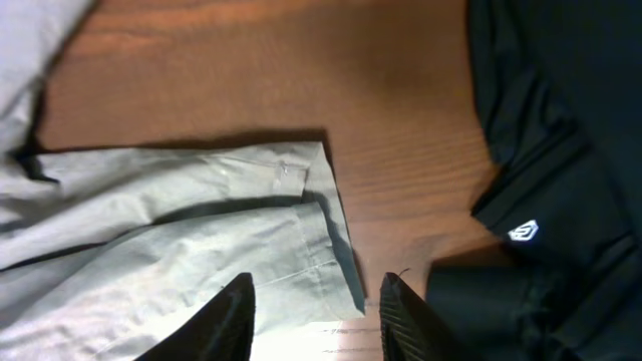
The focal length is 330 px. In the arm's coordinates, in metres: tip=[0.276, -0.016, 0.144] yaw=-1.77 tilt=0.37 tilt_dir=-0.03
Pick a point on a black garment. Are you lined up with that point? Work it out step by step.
Black garment: pixel (554, 310)
Going straight down, the gripper lands at: (332, 210)
Gap right in the image ≈ 0.144 m
Gap up in the image ≈ -0.056 m
Image right, in the arm's axes = (cos(yaw), sin(yaw)) = (cos(-1.77), sin(-1.77)) = (-0.198, -0.980)
Image up, in the arm's axes = (-sin(yaw), cos(yaw)) = (0.980, -0.198)
Move = gap right × image right + gap up × image up = 0.144 × (-0.198, -0.980) + (-0.056) × (0.980, -0.198) = (-0.083, -0.130) m
Goal = tip + move = (0.276, -0.016) + (-0.083, -0.130) = (0.193, -0.146) m
Distance to move = √((-0.083)² + (-0.130)²) = 0.154 m
Lined up (within 0.02 m)? 0.154 ≥ 0.02, so no
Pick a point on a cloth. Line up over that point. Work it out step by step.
Cloth: pixel (136, 226)
Going straight down, the gripper lands at: (332, 210)
Gap right in the image ≈ -0.160 m
Gap up in the image ≈ -0.016 m
Image right, in the arm's axes = (cos(yaw), sin(yaw)) = (cos(-1.77), sin(-1.77)) = (-0.198, -0.980)
Image up, in the arm's axes = (-sin(yaw), cos(yaw)) = (0.980, -0.198)
Move = gap right × image right + gap up × image up = -0.160 × (-0.198, -0.980) + (-0.016) × (0.980, -0.198) = (0.016, 0.160) m
Goal = tip + move = (0.276, -0.016) + (0.016, 0.160) = (0.292, 0.144) m
Distance to move = √(0.016² + 0.160²) = 0.161 m
Lined up to begin with (within 0.02 m)? 0.161 ≥ 0.02, so no
